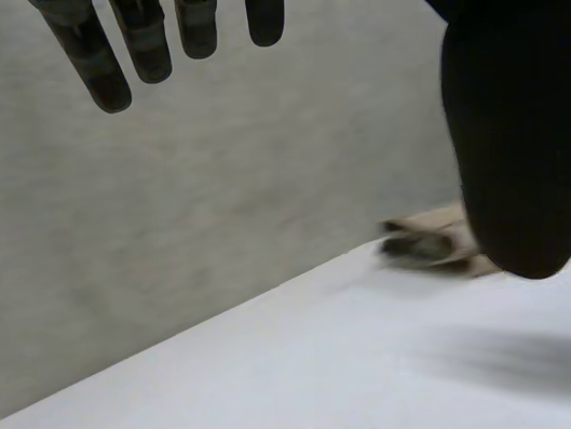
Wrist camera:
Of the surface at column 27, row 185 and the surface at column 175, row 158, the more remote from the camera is the surface at column 175, row 158.
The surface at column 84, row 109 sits 61 cm from the camera.
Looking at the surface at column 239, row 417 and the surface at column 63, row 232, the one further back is the surface at column 63, row 232.
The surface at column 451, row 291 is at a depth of 54 cm.
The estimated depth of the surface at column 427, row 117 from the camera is 118 cm.
